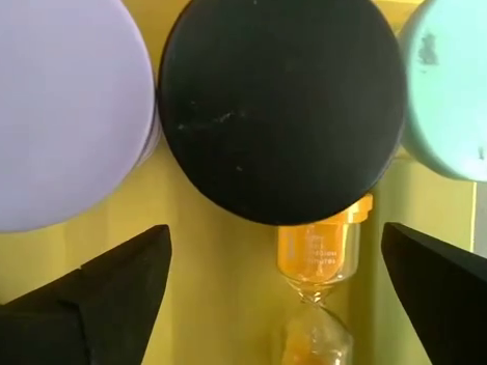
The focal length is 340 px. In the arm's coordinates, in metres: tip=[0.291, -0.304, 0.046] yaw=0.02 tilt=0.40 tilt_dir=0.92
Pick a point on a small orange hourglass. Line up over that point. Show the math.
Small orange hourglass: at (320, 245)
Going straight down, the gripper lands at: (244, 211)
Error right in the picture: about 0.023 m
Error up in the picture: about -0.009 m
Picture right, in the arm's axes = (cos(yaw), sin(yaw)) = (cos(0.02), sin(0.02)) = (1.000, 0.020)
Picture up, in the arm's axes = (-sin(yaw), cos(yaw)) = (-0.020, 1.000)
Move = error right * picture right + error up * picture up = 0.023 * (1.000, 0.020) + (-0.009) * (-0.020, 1.000) = (0.023, -0.009) m
Target = tip + move = (0.291, -0.304) + (0.023, -0.009) = (0.314, -0.313) m
Distance to move = sqrt(0.023^2 + (-0.009)^2) = 0.025 m
Already lined up (within 0.02 m)? 0.025 >= 0.02, so no
